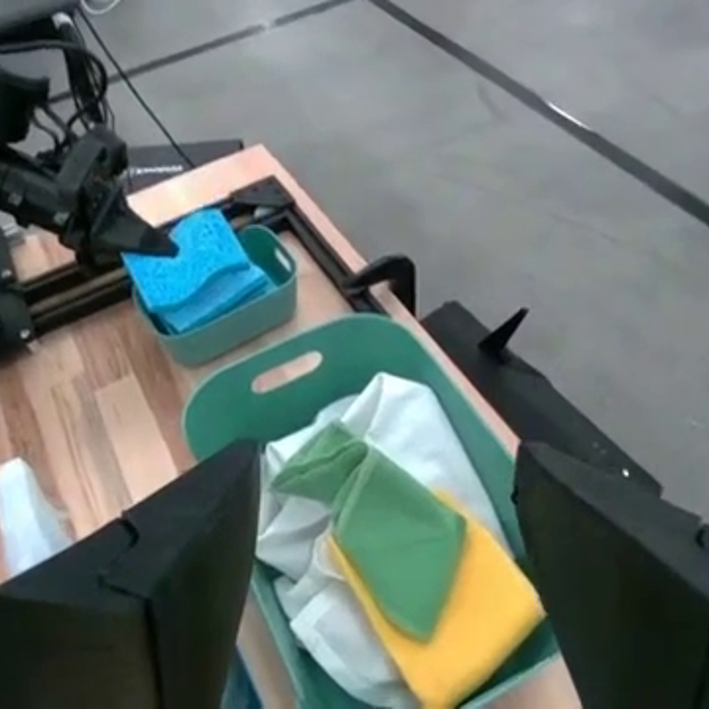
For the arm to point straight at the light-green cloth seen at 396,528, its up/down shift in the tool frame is 19.1 centimetres down.
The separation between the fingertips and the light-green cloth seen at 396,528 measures 31.6 centimetres.
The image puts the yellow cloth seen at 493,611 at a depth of 39.2 centimetres.
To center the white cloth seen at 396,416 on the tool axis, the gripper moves 3.6 centimetres right and 14.3 centimetres down.
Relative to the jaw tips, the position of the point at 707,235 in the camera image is higher.
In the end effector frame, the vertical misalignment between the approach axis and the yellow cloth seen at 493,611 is 22.8 centimetres down.
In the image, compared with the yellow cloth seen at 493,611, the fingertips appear higher.
